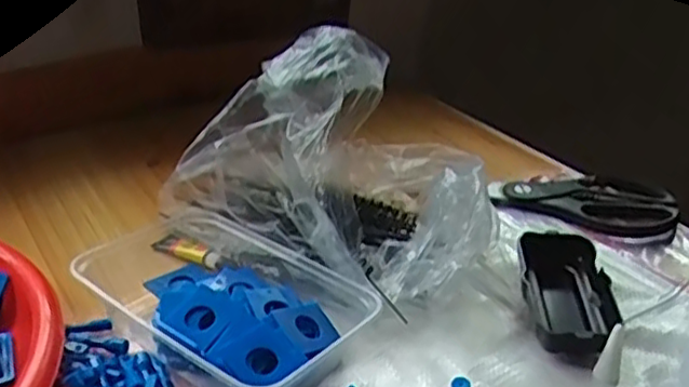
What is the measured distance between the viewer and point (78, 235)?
22.14 inches

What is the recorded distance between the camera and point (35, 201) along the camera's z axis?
606 millimetres

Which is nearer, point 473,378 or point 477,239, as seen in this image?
point 473,378

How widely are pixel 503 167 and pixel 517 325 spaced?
29.1cm

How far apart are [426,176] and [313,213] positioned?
113 millimetres

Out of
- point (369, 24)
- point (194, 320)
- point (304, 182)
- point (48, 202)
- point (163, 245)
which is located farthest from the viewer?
point (369, 24)

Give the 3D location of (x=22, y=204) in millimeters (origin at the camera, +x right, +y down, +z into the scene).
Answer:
(-267, 9, 598)

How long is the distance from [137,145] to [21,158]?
0.108 meters

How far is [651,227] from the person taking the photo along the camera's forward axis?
1.944 feet

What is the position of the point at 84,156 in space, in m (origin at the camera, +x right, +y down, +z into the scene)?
(-0.249, -0.036, 0.693)

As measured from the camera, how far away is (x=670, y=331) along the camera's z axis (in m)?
0.485

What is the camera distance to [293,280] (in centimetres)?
47.4

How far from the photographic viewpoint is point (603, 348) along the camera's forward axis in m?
0.432

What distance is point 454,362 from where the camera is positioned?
43.6 cm

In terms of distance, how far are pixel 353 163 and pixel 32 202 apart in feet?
0.888

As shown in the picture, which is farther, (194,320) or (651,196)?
(651,196)

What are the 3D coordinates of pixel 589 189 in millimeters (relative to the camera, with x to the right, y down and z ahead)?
(214, -3, 631)

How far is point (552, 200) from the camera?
62.5 cm

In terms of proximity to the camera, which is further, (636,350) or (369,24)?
(369,24)

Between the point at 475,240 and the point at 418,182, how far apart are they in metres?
0.094

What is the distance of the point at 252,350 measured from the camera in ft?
1.316

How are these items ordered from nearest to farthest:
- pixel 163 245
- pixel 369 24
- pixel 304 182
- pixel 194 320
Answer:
1. pixel 194 320
2. pixel 304 182
3. pixel 163 245
4. pixel 369 24

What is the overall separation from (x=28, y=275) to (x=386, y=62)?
11.92 inches
